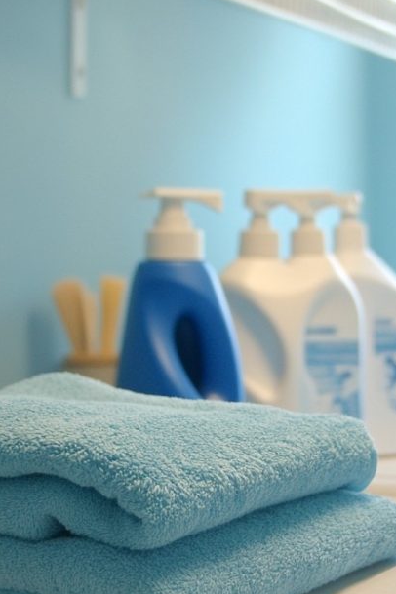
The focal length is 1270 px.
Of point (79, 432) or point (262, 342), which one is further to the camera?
point (262, 342)

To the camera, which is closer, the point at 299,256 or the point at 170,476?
the point at 170,476

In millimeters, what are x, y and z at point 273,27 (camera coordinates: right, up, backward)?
(120, 426, -2015)

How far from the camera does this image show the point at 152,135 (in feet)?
5.37

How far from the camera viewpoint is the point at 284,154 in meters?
2.07

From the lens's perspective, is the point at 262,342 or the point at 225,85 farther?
the point at 225,85

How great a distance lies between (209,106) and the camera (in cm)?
180

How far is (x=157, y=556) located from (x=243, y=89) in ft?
4.35

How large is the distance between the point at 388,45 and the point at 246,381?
2.96 ft

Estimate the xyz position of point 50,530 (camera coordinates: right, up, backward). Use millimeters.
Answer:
(-78, -124, -683)

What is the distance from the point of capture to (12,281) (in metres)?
1.35

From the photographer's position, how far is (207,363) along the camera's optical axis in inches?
46.4

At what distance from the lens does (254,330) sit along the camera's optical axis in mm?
1271

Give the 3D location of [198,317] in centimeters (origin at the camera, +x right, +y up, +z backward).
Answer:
(0, -2, -119)

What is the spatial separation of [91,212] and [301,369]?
0.38 metres

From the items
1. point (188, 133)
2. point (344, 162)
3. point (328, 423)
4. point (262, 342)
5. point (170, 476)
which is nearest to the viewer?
point (170, 476)

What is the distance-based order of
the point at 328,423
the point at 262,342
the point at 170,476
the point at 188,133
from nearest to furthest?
1. the point at 170,476
2. the point at 328,423
3. the point at 262,342
4. the point at 188,133

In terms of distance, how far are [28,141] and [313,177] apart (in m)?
0.91

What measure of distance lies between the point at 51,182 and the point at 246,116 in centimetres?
58

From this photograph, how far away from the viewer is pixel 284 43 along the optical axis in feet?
6.75

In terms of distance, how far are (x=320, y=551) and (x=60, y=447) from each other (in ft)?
0.65

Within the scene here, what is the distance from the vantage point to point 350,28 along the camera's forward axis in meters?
1.82

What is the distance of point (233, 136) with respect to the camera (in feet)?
6.15
